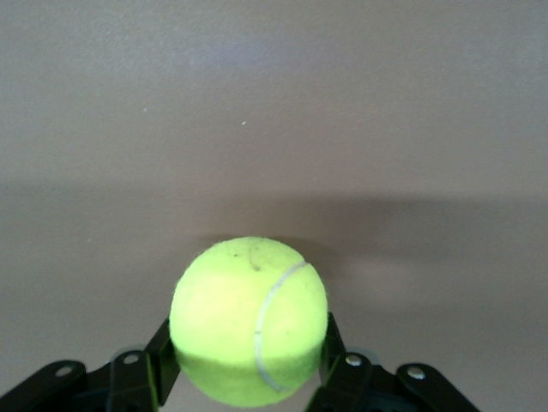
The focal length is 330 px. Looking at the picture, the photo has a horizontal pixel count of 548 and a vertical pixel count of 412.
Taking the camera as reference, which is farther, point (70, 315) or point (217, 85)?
point (70, 315)

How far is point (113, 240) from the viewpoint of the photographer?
0.17m

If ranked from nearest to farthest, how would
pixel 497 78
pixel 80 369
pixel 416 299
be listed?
pixel 80 369 < pixel 497 78 < pixel 416 299

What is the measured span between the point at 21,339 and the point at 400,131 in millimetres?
225

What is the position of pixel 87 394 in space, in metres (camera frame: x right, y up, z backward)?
(-0.058, -0.059, -0.103)

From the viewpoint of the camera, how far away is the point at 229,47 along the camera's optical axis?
145 mm

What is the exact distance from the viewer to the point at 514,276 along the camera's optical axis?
16.2cm

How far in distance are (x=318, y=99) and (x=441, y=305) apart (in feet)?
0.39

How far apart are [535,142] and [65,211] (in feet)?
0.74

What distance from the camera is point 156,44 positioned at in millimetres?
146

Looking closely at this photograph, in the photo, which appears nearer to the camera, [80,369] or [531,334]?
[80,369]

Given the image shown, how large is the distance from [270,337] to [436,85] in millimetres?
126

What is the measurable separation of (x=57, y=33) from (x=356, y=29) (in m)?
0.13

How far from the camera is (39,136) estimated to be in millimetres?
156

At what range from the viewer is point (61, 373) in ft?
0.34

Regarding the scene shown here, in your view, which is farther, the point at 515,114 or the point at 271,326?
the point at 515,114

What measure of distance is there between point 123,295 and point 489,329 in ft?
0.62

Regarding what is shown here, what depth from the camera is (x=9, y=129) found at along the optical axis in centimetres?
15.6

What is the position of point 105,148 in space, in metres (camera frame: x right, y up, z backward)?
(-0.080, 0.027, -0.156)

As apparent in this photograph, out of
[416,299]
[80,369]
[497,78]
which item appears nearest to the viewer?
[80,369]

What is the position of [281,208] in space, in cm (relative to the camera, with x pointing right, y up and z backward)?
(0.4, -0.1, -15.9)

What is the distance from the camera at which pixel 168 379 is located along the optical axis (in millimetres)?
128

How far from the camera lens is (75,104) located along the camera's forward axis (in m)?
0.15
